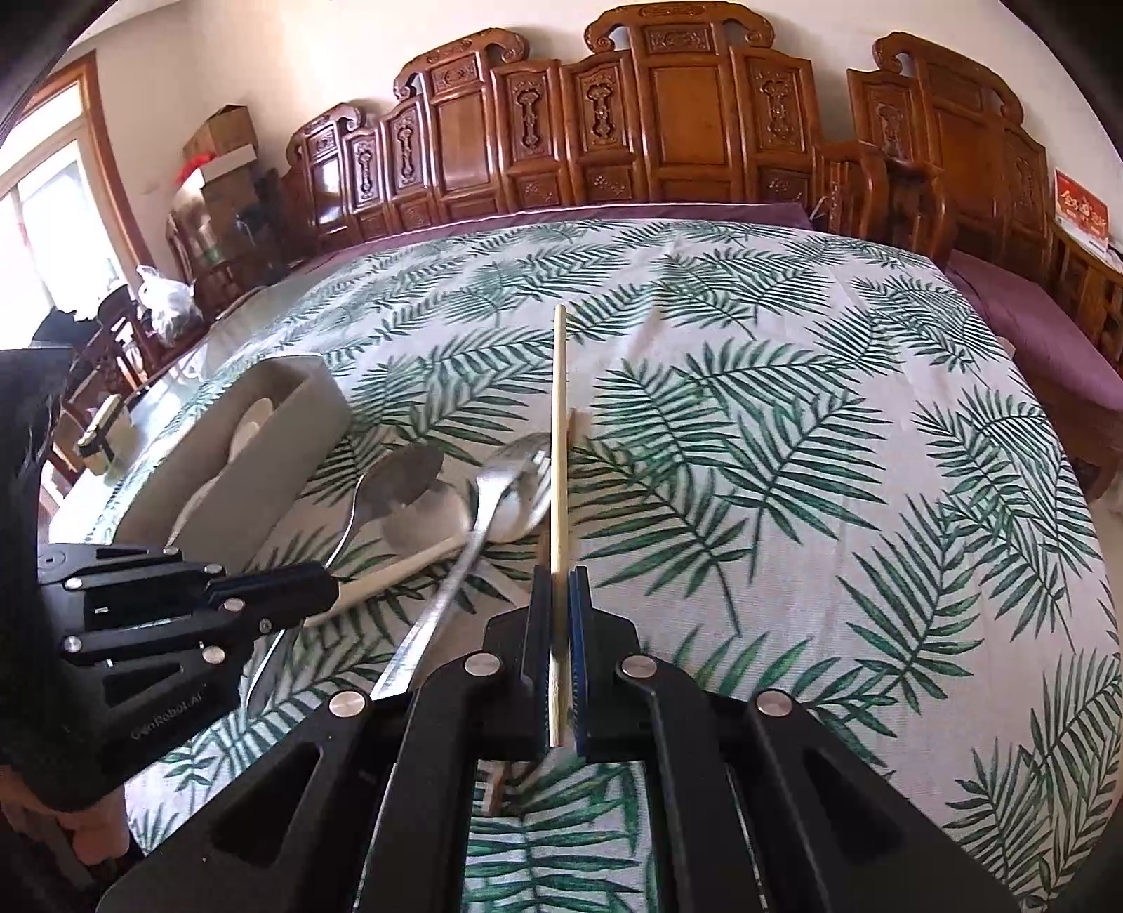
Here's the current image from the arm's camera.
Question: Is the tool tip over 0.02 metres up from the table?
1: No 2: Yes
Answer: 2

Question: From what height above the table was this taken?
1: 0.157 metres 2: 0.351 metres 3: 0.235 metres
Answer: 1

